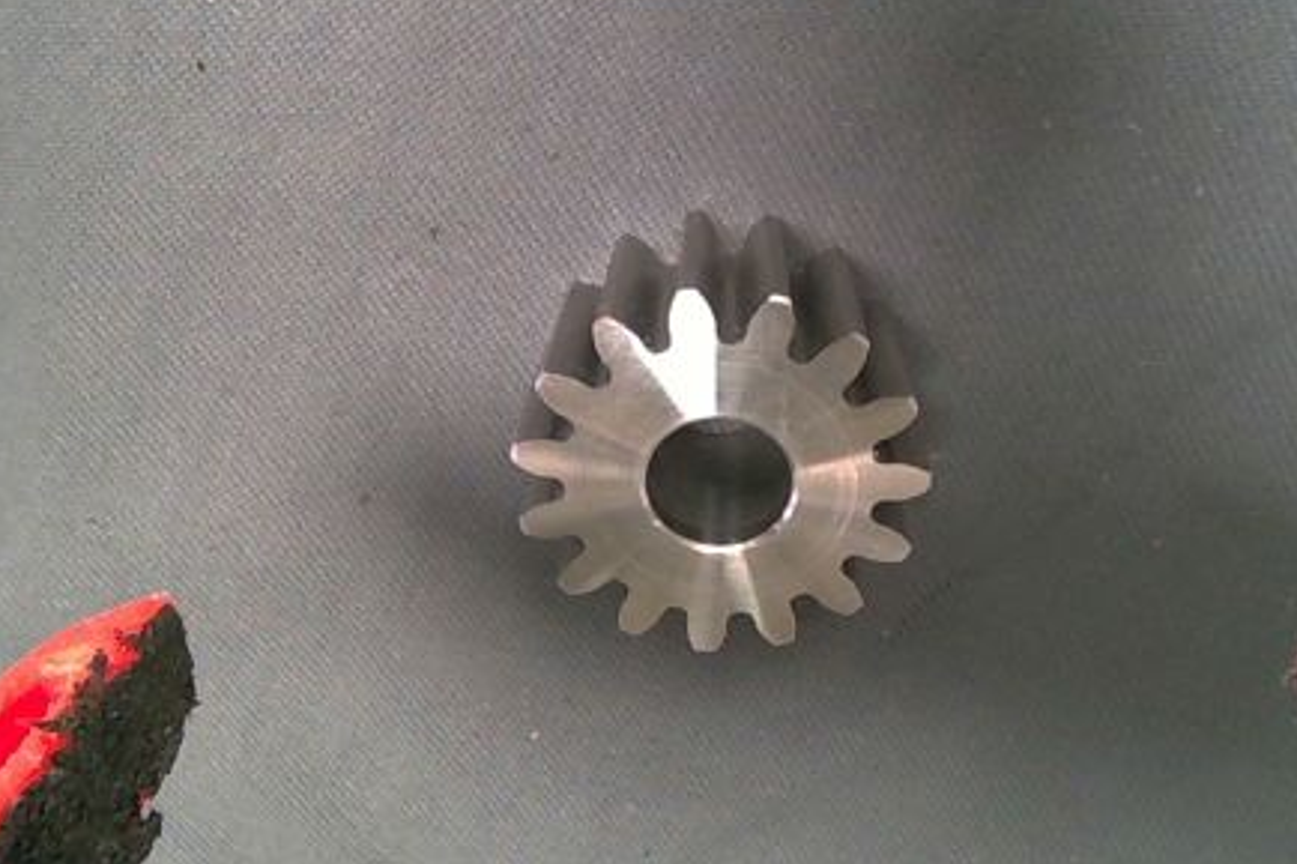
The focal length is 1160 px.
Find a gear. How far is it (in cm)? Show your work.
Position in the image: (715, 336)
Endpoints: (544, 369), (901, 499)
Apparent size = √((901 − 544)² + (499 − 369)²) = 380 px
Actual size ≈ 3.8 cm
Depth = focal length × actual size / apparent size = 1160 × 3.8 / 380 = 11.6 cm
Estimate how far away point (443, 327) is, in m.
0.137
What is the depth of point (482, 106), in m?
0.126
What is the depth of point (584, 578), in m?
0.121
